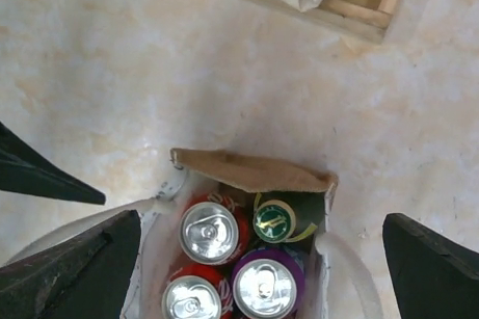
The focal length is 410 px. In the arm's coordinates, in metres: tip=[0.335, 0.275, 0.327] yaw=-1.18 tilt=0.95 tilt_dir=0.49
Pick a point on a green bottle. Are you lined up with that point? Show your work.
Green bottle: at (288, 216)
Spot straight below the gripper: (297, 202)
Error right in the picture ≈ -0.008 m
Error up in the picture ≈ -0.013 m
Picture right, in the arm's axes = (cos(yaw), sin(yaw)) = (cos(-1.18), sin(-1.18)) = (0.381, -0.925)
Picture up, in the arm's axes = (-sin(yaw), cos(yaw)) = (0.925, 0.381)
Move = error right × picture right + error up × picture up = -0.008 × (0.381, -0.925) + (-0.013) × (0.925, 0.381) = (-0.015, 0.002) m
New position = tip + move = (0.335, 0.275) + (-0.015, 0.002) = (0.320, 0.277) m
Distance to move = √((-0.015)² + 0.002²) = 0.015 m
Lined up (within 0.02 m)? 0.015 < 0.02, so yes
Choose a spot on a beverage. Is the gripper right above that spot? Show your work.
Beverage: at (197, 299)
Spot straight below the gripper: (297, 202)
Error right in the picture ≈ -0.087 m
Error up in the picture ≈ -0.085 m
Picture right, in the arm's axes = (cos(yaw), sin(yaw)) = (cos(-1.18), sin(-1.18)) = (0.381, -0.925)
Picture up, in the arm's axes = (-sin(yaw), cos(yaw)) = (0.925, 0.381)
Move = error right × picture right + error up × picture up = -0.087 × (0.381, -0.925) + (-0.085) × (0.925, 0.381) = (-0.112, 0.048) m
New position = tip + move = (0.335, 0.275) + (-0.112, 0.048) = (0.223, 0.323) m
Distance to move = √((-0.112)² + 0.048²) = 0.122 m
Lined up (within 0.02 m)? 0.122 ≥ 0.02, so no
